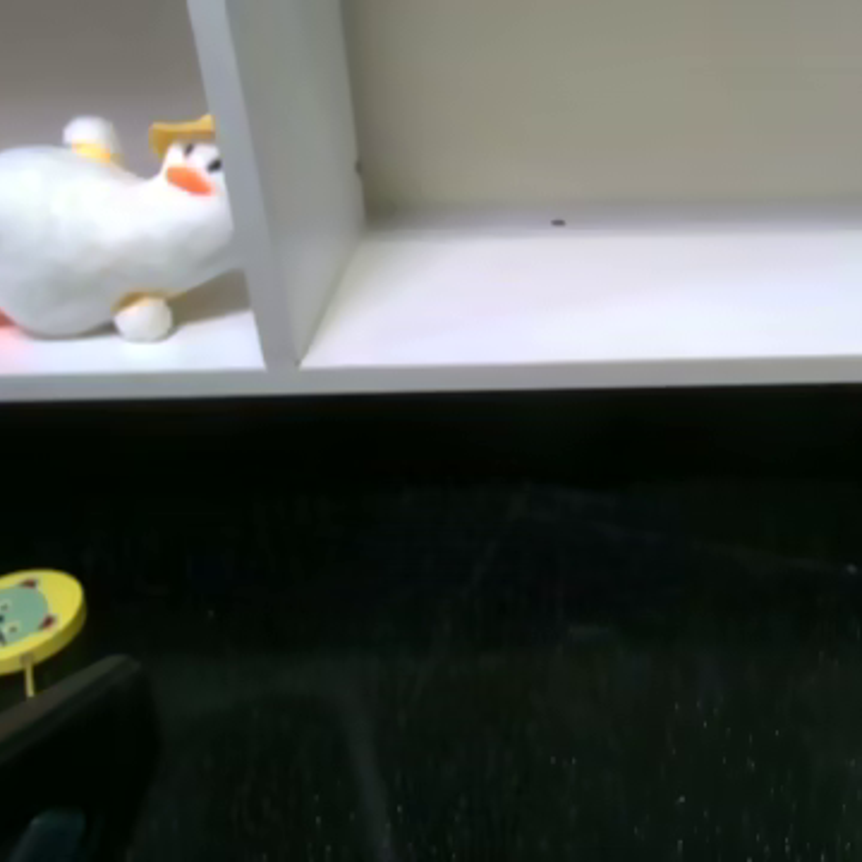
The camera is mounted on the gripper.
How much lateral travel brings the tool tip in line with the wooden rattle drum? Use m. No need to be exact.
left: 0.20 m
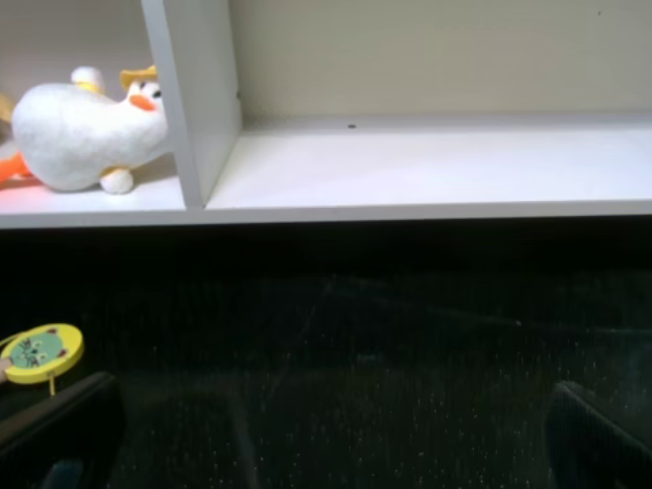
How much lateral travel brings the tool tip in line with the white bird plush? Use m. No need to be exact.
left: 0.18 m
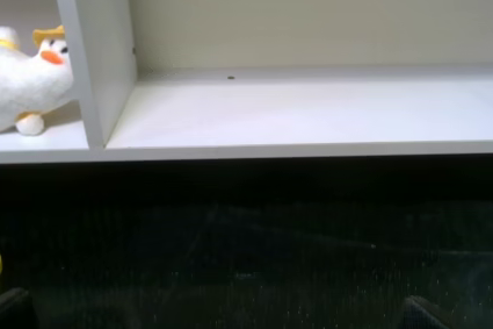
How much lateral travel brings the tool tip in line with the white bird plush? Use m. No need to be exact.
left: 0.18 m
